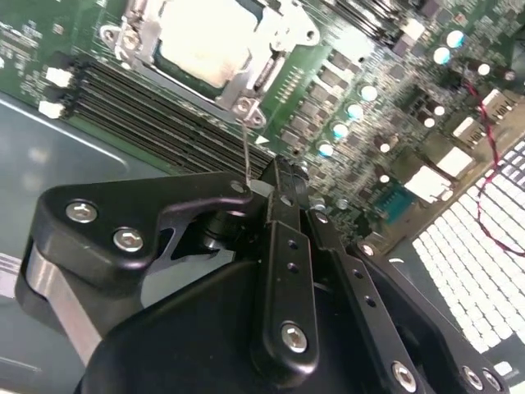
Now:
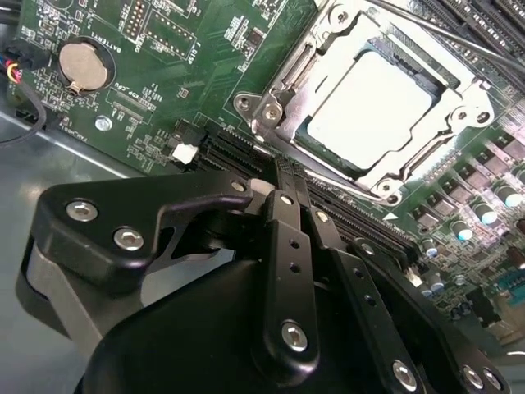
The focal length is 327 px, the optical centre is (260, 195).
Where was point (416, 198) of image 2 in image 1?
[279, 119]
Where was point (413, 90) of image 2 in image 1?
[238, 10]
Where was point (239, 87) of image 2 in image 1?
[103, 21]
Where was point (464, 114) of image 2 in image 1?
[289, 31]
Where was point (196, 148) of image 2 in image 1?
[70, 75]
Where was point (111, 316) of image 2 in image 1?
on the gripper
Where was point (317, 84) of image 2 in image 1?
[159, 8]
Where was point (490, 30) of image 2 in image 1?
out of view
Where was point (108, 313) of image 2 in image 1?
on the gripper
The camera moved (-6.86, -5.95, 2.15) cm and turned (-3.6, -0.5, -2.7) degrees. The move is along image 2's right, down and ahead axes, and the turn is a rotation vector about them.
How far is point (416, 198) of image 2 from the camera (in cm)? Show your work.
Same point in image 1: (279, 119)
Lens distortion: small
Without the rotation = (279, 119) rotated by (3.6, 0.5, 2.7) degrees = (286, 98)
Shift in x = 286 - 416 = -130 px
Pixels from centre = 286 - 260 = 26 px
Depth = (focal length * move right - pixels from centre * move ahead) / shift = (327 * (-6.86) - 26 * 2.15) / (-130) = (-2243.22 - 55.9) / (-130) = -2299.12 / (-130) = 17.7 cm
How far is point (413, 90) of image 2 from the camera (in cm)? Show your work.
Same point in image 1: (238, 10)
Lens distortion: small
Without the rotation = (238, 10) rotated by (3.6, 0.5, 2.7) degrees = (250, -19)
Shift in x = 250 - 413 = -163 px
Pixels from centre = 250 - 260 = -10 px
Depth = (focal length * move right - pixels from centre * move ahead) / shift = (327 * (-6.86) - (-10) * 2.15) / (-163) = (-2243.22 - (-21.5)) / (-163) = -2221.72 / (-163) = 13.6 cm
